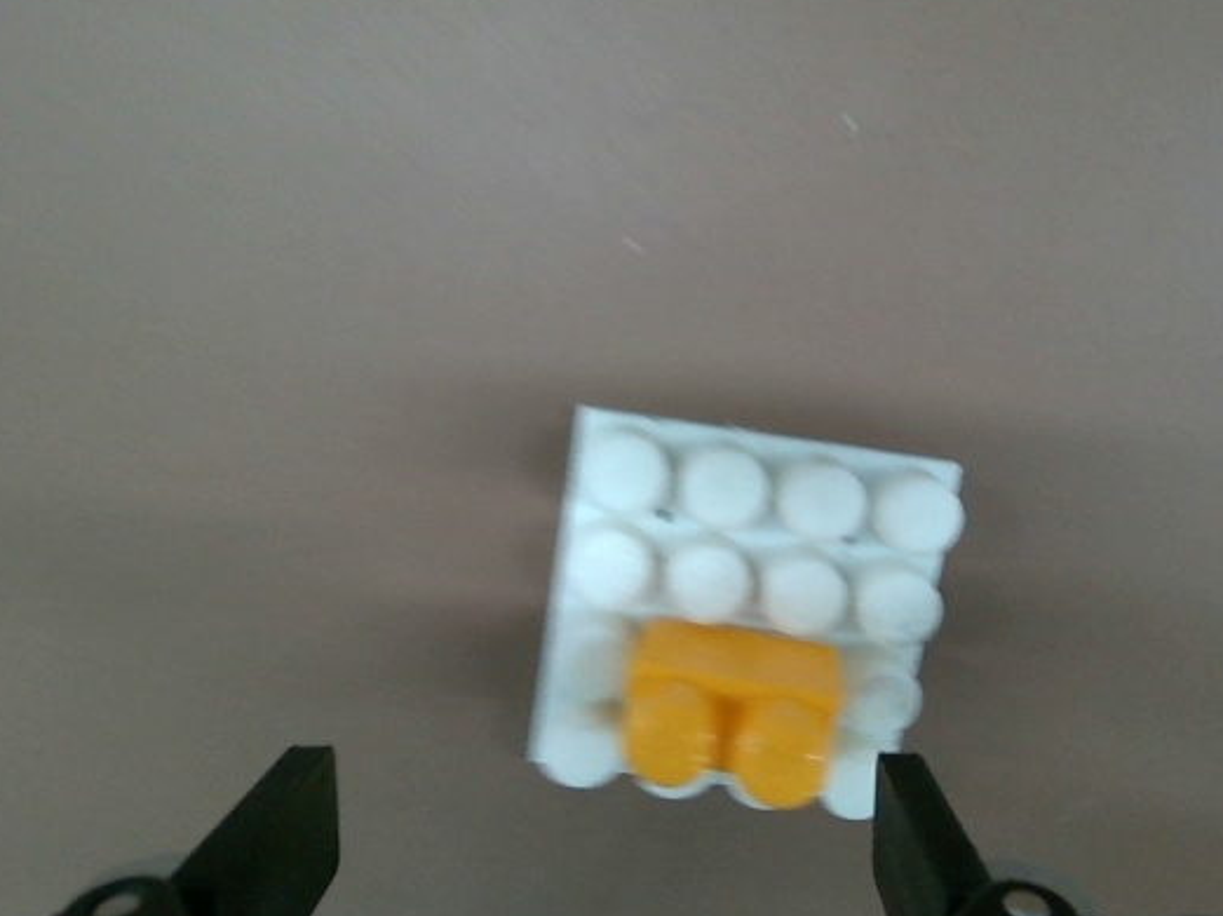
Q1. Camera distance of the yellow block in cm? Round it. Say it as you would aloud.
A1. twenty-eight centimetres

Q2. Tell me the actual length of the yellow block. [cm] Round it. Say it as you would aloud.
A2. six centimetres

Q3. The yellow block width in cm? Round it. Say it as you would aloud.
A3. four centimetres

